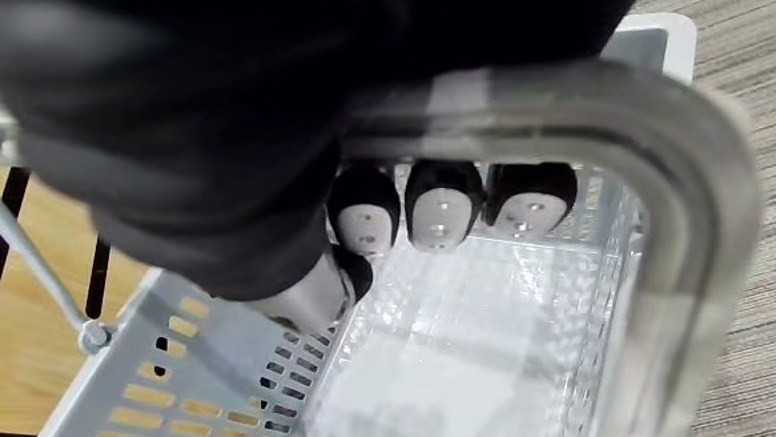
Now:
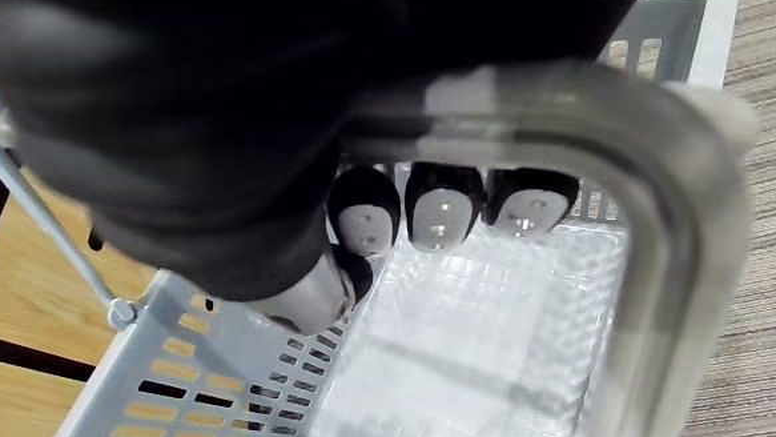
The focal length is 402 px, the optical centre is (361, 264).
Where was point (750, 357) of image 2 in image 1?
[757, 352]
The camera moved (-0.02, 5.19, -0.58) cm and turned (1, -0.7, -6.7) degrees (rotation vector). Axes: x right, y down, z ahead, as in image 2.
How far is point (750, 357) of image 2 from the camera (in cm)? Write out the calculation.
Same point in image 1: (757, 352)
Lens distortion: small
Corrected for the turn = (757, 352) rotated by (-1, 0.7, 6.7) degrees = (755, 407)
Disparity in y = 407 − 357 = 50 px
Pixels from centre = 407 − 264 = 143 px
Depth = (focal length × move down − pixels from centre × move ahead) / disparity = (402 × 5.19 − 143 × (-0.58)) / 50 = (2086.38 − (-82.94)) / 50 = 2169.32 / 50 = 43.4 cm
